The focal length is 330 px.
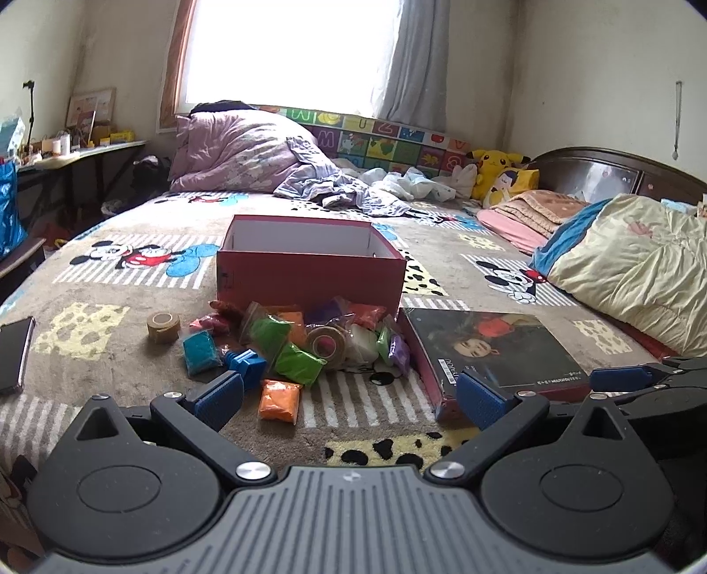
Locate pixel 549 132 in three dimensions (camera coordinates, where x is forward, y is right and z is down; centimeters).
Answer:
(158.1, 122.6, -99.5)

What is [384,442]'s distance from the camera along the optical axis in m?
0.327

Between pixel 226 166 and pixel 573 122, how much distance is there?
1863mm

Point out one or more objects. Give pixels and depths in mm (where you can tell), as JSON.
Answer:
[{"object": "phone", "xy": [16, 353]}, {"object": "orange packet", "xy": [279, 400], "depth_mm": 332}, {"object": "blue block", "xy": [245, 364], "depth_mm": 348}, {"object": "box lid", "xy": [495, 349], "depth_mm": 456}, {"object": "tape roll", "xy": [164, 327], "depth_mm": 386}, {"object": "bed", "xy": [111, 349], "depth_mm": 352}]

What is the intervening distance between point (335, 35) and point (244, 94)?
680 millimetres

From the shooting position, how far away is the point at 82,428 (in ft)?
0.202

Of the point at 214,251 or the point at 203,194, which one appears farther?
the point at 203,194

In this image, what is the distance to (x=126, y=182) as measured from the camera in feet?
5.388

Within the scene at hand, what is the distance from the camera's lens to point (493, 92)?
6.089ft

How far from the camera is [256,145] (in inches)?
52.89

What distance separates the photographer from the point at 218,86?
5.320 feet

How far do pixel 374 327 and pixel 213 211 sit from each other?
2.638 feet

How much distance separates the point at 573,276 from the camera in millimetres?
763

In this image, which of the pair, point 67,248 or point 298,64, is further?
point 298,64

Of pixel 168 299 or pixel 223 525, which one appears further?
pixel 168 299

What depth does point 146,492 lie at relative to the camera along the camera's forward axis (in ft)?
0.152

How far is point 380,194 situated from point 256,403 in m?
1.239

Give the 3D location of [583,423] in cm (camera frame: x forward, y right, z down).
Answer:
(6.6, 6.2, 3.4)
